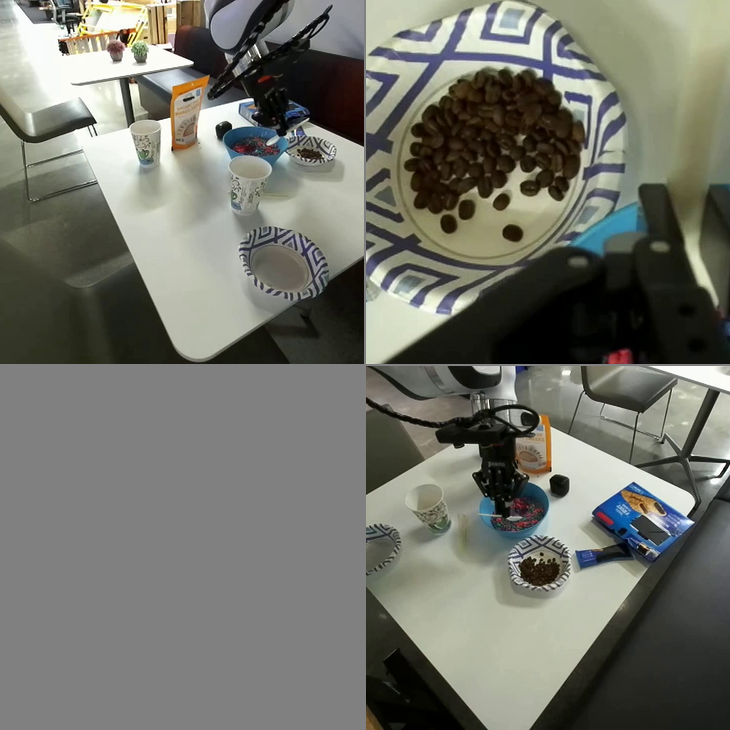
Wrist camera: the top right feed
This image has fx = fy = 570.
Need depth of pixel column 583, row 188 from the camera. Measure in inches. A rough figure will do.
Roughly 11in.

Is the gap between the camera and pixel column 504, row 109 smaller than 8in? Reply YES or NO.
NO.

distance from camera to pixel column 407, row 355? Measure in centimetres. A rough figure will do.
Its depth is about 9cm.

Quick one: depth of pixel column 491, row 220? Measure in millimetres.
Roughly 296mm from the viewpoint.

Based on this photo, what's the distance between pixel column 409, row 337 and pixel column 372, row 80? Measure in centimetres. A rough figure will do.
Around 13cm, point to point.

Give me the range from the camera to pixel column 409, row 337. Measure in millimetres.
Somewhere near 301mm.

